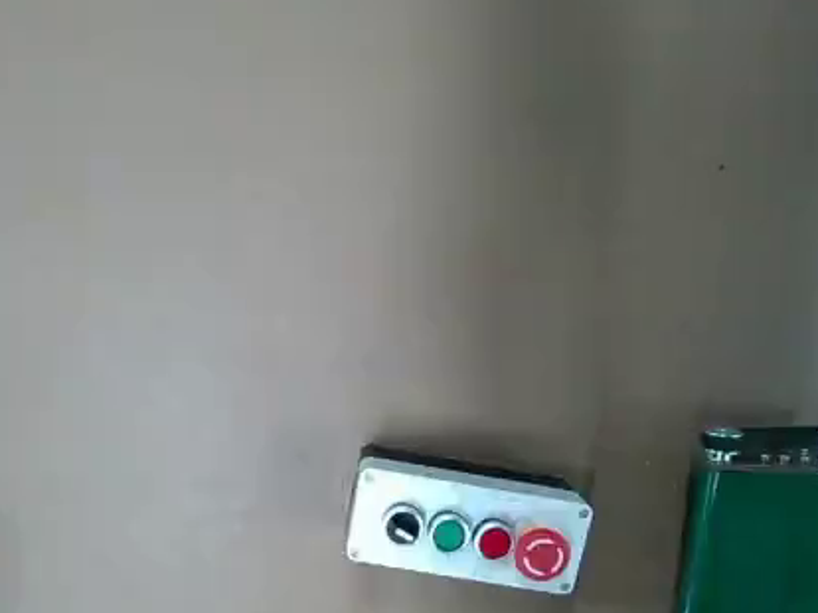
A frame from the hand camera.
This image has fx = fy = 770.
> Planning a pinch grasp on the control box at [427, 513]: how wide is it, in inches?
3.3 inches.
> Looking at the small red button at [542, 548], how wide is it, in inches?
1.5 inches.
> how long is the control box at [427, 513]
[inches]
6.7 inches.
